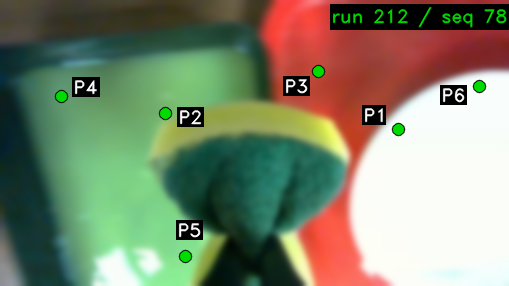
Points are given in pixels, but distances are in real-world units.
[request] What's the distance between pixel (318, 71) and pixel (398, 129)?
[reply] Approximately 81 millimeters
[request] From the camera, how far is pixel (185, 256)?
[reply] Approximately 219 millimeters
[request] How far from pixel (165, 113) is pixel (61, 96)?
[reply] Approximately 76 millimeters
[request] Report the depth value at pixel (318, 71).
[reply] Approximately 200 millimeters
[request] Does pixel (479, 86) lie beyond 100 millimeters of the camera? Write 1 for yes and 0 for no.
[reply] 1
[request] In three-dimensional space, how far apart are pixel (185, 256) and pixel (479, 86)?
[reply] Approximately 281 millimeters
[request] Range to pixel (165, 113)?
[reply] Approximately 195 millimeters
